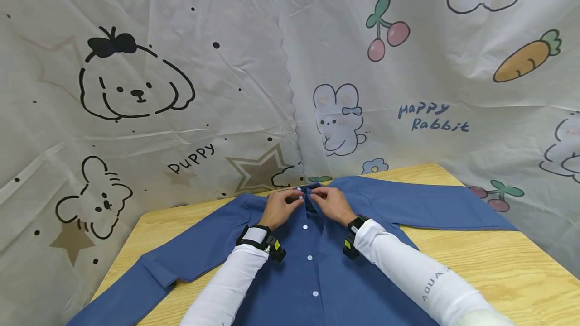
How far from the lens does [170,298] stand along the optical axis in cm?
49.5

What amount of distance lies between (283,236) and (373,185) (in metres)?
0.319

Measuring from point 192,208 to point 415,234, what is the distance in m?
0.645

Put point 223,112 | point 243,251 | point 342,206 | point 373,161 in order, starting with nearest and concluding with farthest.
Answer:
1. point 243,251
2. point 342,206
3. point 223,112
4. point 373,161

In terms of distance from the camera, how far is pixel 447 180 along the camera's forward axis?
68.1 centimetres

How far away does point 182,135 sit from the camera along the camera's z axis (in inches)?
22.67

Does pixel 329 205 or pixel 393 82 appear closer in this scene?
pixel 329 205

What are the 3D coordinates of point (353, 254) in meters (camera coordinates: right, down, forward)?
(0.122, 0.212, 0.473)

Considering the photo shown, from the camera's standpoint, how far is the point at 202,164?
2.152 ft

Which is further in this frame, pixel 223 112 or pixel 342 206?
pixel 223 112

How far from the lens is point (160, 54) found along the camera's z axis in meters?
0.459

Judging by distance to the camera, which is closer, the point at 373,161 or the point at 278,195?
the point at 278,195

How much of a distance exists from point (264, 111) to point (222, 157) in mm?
203

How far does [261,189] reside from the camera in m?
0.745

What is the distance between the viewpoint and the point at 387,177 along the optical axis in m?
0.733

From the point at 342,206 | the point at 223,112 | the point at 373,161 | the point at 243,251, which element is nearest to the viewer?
the point at 243,251

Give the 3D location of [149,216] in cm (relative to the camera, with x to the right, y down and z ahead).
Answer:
(-46.6, 18.8, 72.2)

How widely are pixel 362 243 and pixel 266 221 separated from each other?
20.4 cm

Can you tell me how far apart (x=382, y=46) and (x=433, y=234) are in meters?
0.505

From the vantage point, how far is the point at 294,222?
0.597m

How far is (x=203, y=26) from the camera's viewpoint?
17.56 inches

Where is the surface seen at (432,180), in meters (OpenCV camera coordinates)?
(0.418, 0.058, 0.687)

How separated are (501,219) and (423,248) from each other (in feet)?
0.710
